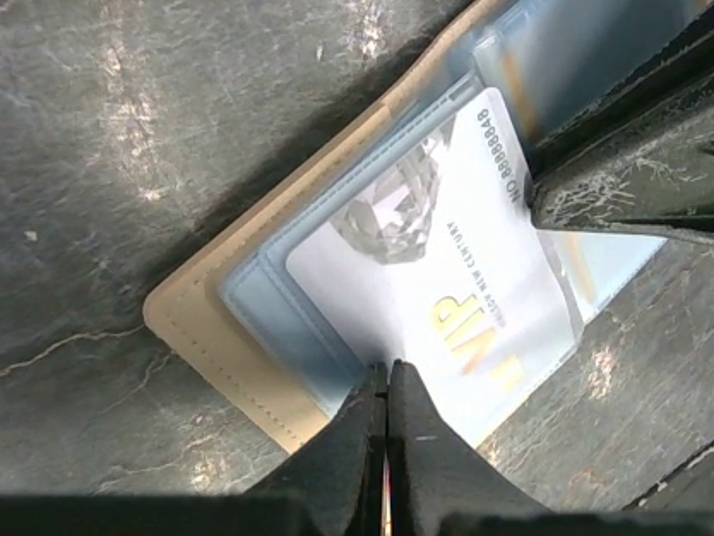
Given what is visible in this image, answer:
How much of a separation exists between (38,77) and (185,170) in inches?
1.03

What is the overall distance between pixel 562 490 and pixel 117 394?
0.578 feet

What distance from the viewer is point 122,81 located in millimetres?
106

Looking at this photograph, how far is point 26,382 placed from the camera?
0.113 metres

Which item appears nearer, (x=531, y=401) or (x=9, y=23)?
(x=9, y=23)

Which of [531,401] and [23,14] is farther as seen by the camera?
[531,401]

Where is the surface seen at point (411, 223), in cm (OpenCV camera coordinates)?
(1.1, -0.9, 13.7)

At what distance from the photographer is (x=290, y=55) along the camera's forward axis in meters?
0.120

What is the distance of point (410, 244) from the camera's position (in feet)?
0.456

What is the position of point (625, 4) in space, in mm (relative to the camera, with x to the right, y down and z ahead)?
(63, -61, 155)

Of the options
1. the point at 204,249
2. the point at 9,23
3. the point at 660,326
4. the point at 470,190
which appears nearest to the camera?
the point at 9,23

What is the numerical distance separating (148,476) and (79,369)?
0.029 m

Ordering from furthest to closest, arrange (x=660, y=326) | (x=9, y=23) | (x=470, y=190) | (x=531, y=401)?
(x=660, y=326)
(x=531, y=401)
(x=470, y=190)
(x=9, y=23)

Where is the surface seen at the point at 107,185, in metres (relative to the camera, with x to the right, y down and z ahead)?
(-0.040, -0.013, 0.110)

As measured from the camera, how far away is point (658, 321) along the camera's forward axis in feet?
0.773

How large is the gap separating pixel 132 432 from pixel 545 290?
104 mm

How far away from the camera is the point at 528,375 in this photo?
18.2 cm

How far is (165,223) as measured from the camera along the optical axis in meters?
0.118

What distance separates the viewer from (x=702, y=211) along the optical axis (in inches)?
5.64

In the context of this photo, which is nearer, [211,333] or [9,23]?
[9,23]

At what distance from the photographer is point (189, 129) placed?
11.4 centimetres

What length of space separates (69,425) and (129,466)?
0.016 metres

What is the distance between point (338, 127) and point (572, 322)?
0.095 m
